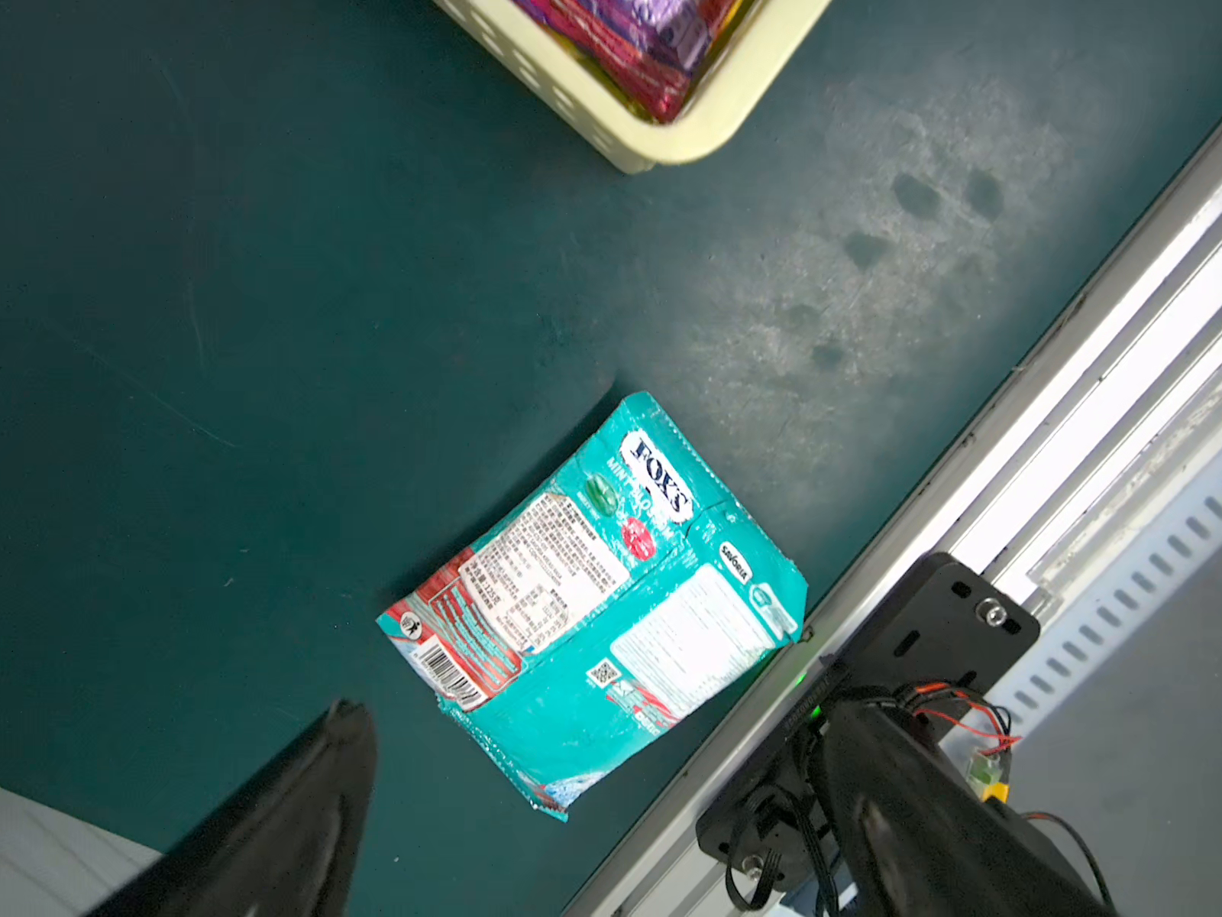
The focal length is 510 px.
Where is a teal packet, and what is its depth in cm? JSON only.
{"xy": [628, 594], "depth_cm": 22.0}
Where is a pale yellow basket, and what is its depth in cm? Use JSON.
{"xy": [638, 144], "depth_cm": 11.9}
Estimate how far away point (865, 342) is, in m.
0.219
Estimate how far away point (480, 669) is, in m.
0.226
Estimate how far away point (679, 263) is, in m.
0.208
